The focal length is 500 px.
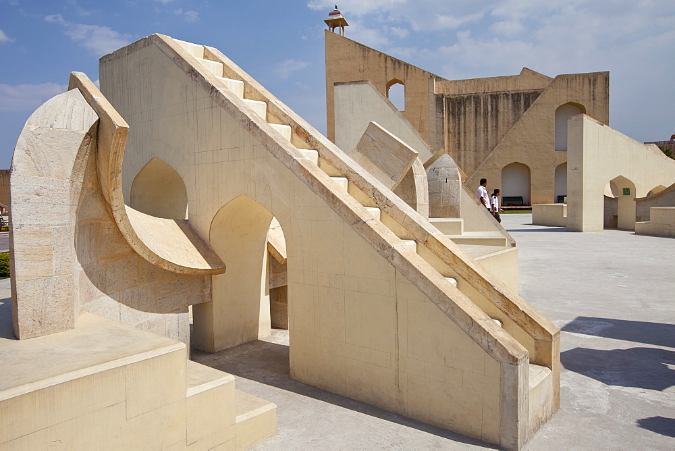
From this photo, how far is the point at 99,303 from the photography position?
509cm

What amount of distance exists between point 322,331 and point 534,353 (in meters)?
2.12

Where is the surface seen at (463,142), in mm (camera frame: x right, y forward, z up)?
(7599, 30359, 5032)

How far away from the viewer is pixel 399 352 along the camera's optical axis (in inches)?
185

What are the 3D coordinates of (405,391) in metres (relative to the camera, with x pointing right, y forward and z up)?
(0.63, 4.69, -1.55)

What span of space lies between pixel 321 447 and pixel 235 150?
11.4ft

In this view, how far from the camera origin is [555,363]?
4.74 m

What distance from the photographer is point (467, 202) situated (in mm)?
11852

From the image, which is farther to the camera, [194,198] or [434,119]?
[434,119]

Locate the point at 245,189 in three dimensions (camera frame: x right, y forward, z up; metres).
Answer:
(-1.09, 5.93, 0.43)

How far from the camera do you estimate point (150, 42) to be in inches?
274

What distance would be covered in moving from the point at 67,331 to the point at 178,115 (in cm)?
343

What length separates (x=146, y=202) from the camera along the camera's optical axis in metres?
8.55

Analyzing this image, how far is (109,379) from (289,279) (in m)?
2.55

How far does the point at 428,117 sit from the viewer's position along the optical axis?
92.6 ft

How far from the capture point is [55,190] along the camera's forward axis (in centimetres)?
397

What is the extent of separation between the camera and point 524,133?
28.9 m

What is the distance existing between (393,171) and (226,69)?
2.99 metres

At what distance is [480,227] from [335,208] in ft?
24.0

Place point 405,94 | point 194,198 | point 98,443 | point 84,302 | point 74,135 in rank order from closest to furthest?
point 98,443 < point 74,135 < point 84,302 < point 194,198 < point 405,94

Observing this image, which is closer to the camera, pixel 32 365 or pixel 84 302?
pixel 32 365

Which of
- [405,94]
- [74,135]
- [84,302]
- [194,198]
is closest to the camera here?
[74,135]

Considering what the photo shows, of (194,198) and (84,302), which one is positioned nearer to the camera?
(84,302)
